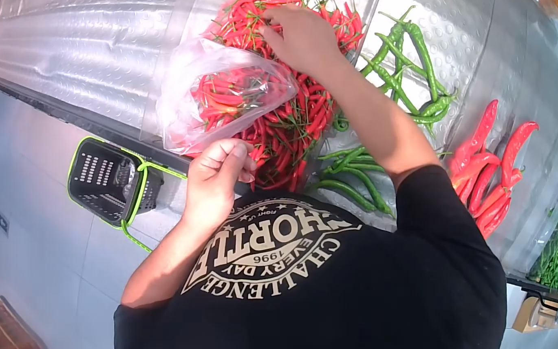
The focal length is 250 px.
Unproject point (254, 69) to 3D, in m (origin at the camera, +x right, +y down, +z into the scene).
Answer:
(-0.042, -0.193, 0.435)

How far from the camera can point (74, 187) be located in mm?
1031

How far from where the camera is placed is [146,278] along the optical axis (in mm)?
317

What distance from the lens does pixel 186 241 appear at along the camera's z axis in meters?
0.313

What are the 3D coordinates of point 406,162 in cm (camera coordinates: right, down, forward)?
(19.0, -1.7, 34.1)

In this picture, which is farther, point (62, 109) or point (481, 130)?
point (62, 109)

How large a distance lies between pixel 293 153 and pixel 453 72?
43.4cm

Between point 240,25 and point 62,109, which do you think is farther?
point 62,109

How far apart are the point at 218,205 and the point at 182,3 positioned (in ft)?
1.611

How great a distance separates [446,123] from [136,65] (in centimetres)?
79.4

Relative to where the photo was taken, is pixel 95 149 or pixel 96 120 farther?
pixel 95 149

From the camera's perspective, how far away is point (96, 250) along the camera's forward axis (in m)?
1.286

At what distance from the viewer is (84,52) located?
20.99 inches

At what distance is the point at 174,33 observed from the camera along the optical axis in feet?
1.609

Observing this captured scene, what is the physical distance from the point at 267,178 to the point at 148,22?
1.641ft

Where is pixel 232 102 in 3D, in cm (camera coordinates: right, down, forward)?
(-8.8, -13.7, 46.0)

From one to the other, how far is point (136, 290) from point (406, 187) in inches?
17.04

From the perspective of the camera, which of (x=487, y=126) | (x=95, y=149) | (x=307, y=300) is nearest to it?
(x=307, y=300)

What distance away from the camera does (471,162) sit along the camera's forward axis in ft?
1.503

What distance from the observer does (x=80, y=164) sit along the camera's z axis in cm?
105.3

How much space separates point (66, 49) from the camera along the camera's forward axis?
52.1 centimetres

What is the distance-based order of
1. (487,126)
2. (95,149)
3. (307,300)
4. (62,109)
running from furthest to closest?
1. (95,149)
2. (62,109)
3. (487,126)
4. (307,300)

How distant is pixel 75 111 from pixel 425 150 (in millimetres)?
926
